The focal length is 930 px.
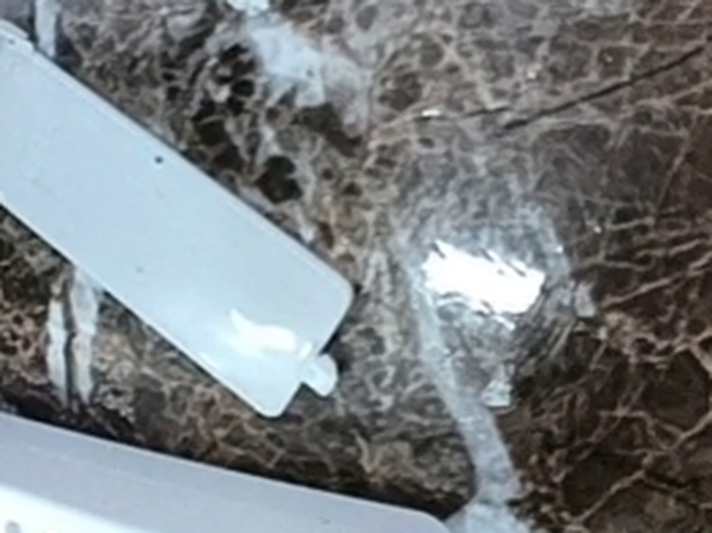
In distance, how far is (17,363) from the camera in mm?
141

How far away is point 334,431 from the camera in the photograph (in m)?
0.120

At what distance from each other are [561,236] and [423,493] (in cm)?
4.0

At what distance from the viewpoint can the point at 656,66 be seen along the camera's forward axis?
8.8cm

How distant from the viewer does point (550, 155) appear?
0.314 feet

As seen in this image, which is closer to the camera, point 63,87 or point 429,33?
point 429,33

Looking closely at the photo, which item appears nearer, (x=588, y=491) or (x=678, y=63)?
(x=678, y=63)

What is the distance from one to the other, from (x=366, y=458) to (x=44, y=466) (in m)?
0.046

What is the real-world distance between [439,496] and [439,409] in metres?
0.013

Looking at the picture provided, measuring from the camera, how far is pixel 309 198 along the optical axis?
0.358 ft

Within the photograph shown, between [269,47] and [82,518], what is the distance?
66 mm

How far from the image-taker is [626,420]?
10.3 cm

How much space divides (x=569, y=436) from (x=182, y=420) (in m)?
0.056

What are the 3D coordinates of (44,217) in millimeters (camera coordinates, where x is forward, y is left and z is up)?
(126, 44, 7)

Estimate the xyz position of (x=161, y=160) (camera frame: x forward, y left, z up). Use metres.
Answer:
(0.115, 0.025, 0.013)

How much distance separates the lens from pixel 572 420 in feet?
0.346

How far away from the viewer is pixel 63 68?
117 mm

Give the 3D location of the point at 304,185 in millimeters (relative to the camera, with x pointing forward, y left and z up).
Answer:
(109, 6, 10)

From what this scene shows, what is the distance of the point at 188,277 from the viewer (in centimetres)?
11.9
